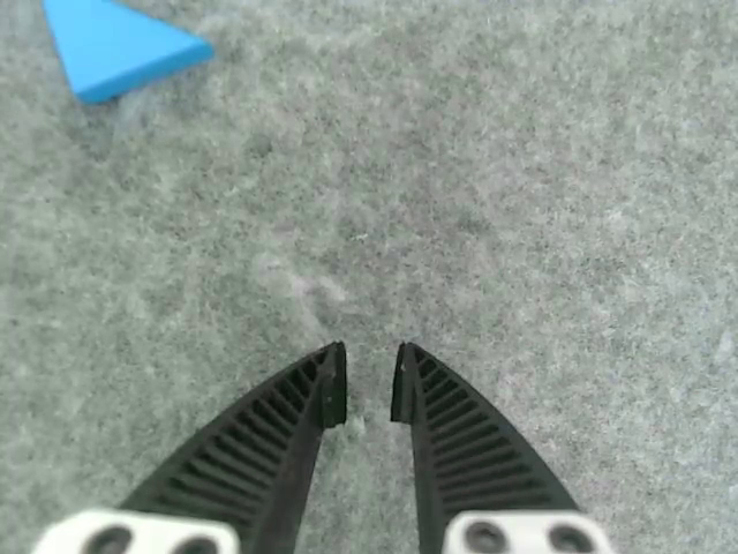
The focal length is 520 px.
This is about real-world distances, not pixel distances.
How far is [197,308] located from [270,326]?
0.020 m

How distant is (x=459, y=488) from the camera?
8.6 centimetres

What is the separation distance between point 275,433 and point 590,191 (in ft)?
0.433

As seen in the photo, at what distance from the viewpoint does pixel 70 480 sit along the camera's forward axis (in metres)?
0.126

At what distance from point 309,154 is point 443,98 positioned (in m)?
0.048

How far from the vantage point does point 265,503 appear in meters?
0.083

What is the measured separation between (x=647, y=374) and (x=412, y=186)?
9.8 cm

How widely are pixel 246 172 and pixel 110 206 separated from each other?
0.119 ft

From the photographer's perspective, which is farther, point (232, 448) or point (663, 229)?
point (663, 229)

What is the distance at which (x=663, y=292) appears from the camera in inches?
6.92

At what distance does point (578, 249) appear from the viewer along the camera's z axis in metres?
0.171

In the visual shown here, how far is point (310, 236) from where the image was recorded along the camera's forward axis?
15.0 centimetres

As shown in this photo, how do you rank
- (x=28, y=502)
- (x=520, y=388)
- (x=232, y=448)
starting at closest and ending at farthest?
(x=232, y=448), (x=28, y=502), (x=520, y=388)

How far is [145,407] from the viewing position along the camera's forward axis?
0.133 metres

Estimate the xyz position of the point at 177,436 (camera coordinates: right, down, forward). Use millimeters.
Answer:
(-52, 41, 133)

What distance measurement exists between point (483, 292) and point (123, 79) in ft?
0.380

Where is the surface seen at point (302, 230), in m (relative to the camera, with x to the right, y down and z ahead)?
(-0.022, -0.014, 0.149)

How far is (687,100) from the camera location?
0.191 m

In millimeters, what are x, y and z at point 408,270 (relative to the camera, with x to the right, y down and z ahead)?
(9, -2, 157)

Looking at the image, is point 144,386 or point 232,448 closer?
point 232,448

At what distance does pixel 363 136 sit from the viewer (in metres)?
0.158

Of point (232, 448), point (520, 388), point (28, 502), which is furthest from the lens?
point (520, 388)

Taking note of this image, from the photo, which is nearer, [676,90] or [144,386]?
[144,386]
